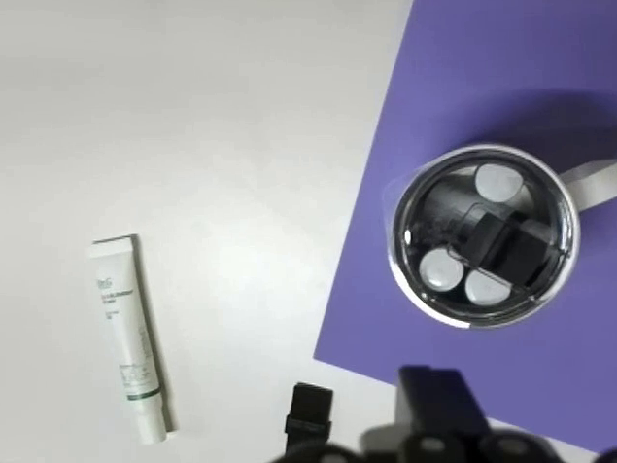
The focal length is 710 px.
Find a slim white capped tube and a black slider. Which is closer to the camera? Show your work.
Slim white capped tube: at (128, 338), depth ~ 48.4 cm
Black slider: at (517, 250), depth ~ 33.2 cm
Comparison: 33.2 < 48.4
Closer: black slider
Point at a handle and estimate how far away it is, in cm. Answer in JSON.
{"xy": [598, 185], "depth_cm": 33.3}
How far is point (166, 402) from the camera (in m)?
0.511
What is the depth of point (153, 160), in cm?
46.4
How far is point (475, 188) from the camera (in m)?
0.328
